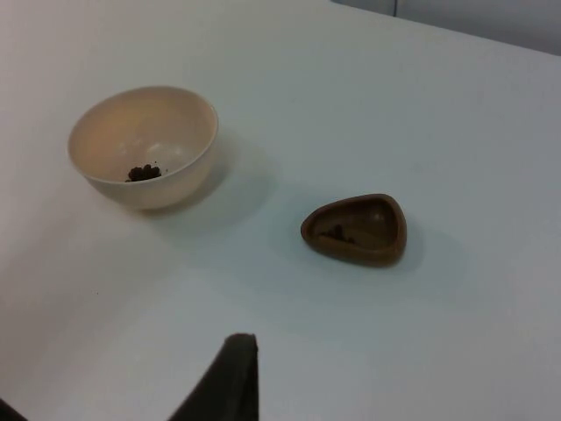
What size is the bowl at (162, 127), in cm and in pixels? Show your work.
Real span ≈ 13.7 cm
Edge pixels: (67, 148), (212, 148)
Span in pixels = 212 - 67 = 145 px
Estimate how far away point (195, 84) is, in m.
0.680
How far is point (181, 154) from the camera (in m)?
0.582
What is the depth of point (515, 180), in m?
0.530
